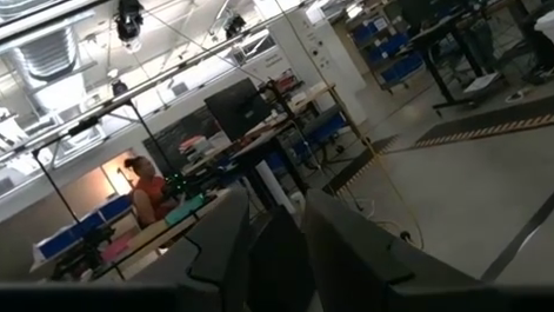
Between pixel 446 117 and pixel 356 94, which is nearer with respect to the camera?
pixel 446 117

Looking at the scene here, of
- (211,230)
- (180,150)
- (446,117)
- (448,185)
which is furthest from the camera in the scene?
(180,150)

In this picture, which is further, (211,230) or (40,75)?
(40,75)

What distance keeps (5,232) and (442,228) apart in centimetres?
483.6

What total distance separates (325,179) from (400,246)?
13.162 feet

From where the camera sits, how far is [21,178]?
14.872ft

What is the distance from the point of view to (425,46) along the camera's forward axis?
4093 millimetres

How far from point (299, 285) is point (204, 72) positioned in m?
3.606

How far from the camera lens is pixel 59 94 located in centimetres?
419.7

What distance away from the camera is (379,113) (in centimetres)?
554.9

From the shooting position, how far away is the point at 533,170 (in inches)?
96.70

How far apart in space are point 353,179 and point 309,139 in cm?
60.9

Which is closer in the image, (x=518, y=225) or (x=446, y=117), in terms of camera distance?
(x=518, y=225)

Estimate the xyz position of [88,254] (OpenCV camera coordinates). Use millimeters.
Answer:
(-1334, 700, 2612)

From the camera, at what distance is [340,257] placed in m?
0.081

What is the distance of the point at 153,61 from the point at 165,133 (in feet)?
3.644

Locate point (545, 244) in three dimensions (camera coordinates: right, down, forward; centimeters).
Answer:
(121.1, 39.7, 185.0)

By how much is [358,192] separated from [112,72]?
3.511 meters

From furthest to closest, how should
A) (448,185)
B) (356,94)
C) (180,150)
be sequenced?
1. (356,94)
2. (180,150)
3. (448,185)

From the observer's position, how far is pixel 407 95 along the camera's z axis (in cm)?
567.7

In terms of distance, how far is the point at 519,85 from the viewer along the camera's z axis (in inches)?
151.62

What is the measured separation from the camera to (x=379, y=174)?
3788mm

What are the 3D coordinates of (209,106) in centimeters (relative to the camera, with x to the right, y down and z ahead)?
(-52.1, -38.2, 289.1)
